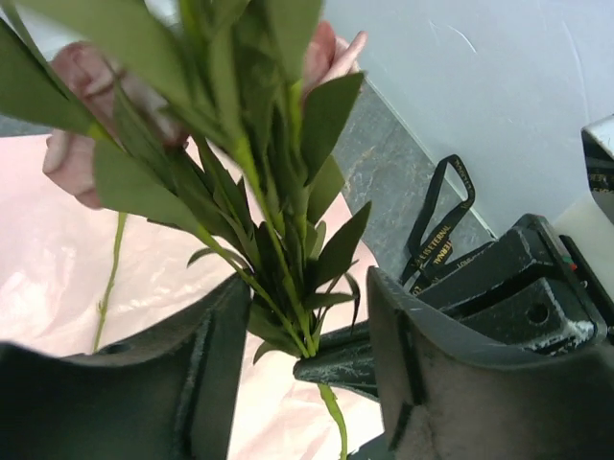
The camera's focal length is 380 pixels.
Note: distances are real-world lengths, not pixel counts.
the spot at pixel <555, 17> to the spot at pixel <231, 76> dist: 554 mm
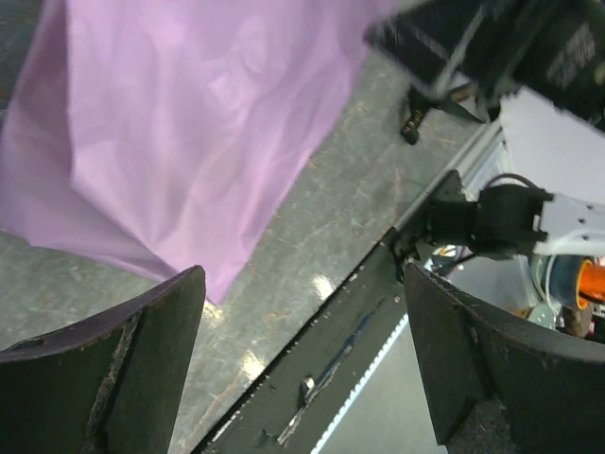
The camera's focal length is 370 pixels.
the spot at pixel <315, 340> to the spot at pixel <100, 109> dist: 302 mm
